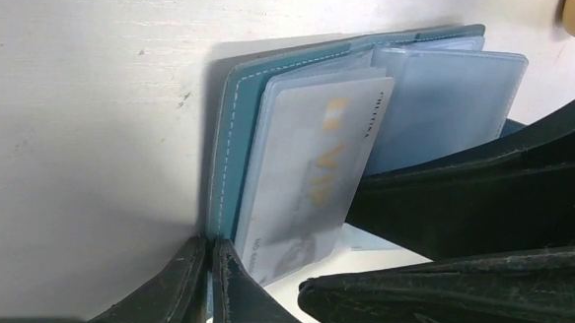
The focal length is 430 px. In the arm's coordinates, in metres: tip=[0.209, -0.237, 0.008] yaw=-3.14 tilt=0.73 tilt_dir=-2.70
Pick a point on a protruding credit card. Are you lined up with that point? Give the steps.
Protruding credit card: pixel (323, 110)
Spot straight below the gripper: (206, 239)
Gap right in the image ≈ 0.041 m
Gap up in the image ≈ 0.042 m
Image right, in the arm's axes = (cos(yaw), sin(yaw)) = (cos(-3.14), sin(-3.14)) = (-1.000, -0.002)
Image up, in the arm's axes = (-sin(yaw), cos(yaw)) = (0.002, -1.000)
Move = gap right × image right + gap up × image up = 0.041 × (-1.000, -0.002) + 0.042 × (0.002, -1.000) = (-0.041, -0.042) m
New position = tip + move = (0.209, -0.237) + (-0.041, -0.042) = (0.168, -0.279) m
Distance to move = √((-0.041)² + (-0.042)²) = 0.059 m
Lined up (within 0.02 m)? 0.059 ≥ 0.02, so no
